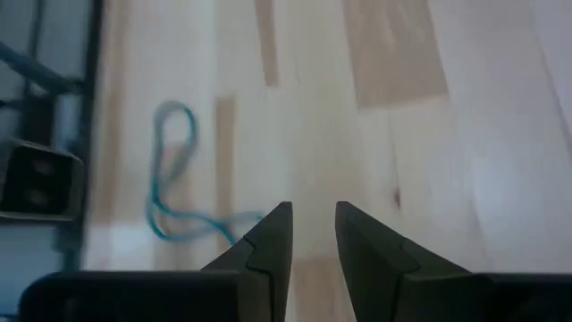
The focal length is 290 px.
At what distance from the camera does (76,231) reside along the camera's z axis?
0.626 feet

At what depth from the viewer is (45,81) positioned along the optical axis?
204mm

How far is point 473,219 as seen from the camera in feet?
0.44

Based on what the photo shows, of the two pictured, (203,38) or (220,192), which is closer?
(220,192)

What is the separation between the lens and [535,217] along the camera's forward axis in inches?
5.01

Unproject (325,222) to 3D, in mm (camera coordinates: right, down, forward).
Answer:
(20, 31, 152)

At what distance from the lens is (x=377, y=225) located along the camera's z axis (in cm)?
8.4

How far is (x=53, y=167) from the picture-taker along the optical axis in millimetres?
177

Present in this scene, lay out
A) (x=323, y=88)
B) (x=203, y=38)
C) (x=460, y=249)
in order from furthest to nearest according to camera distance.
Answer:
(x=203, y=38) > (x=323, y=88) > (x=460, y=249)

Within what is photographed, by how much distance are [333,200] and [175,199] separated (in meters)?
0.10

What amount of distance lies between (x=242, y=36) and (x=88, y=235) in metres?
0.17

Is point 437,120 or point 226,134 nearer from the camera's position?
point 437,120

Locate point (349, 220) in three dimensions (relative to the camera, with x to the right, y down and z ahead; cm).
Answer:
(1.9, 1.7, 8.8)

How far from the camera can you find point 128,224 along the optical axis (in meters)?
0.18

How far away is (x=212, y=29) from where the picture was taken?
0.659 ft

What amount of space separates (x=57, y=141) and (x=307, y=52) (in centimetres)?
17.4

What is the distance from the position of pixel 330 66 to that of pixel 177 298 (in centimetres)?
15.8
